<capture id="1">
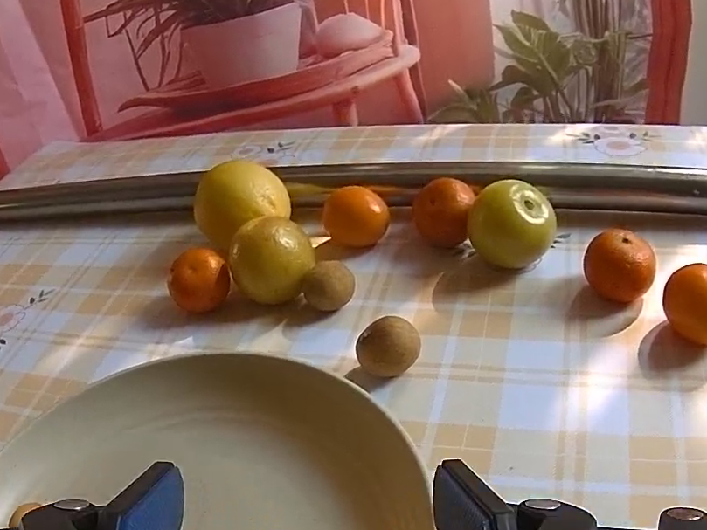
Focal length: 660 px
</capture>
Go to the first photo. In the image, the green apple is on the right.
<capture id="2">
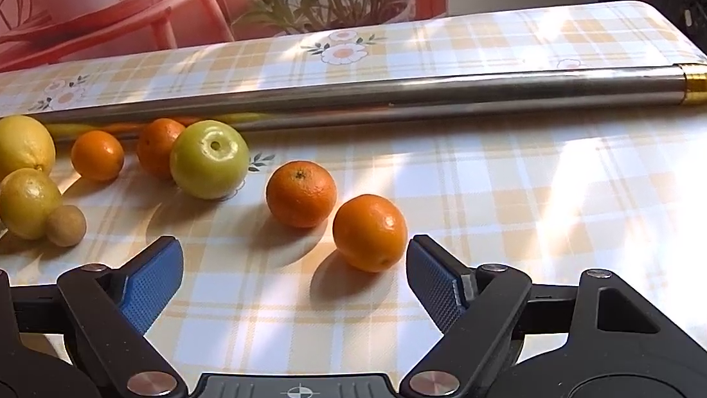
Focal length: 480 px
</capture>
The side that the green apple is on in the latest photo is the left.
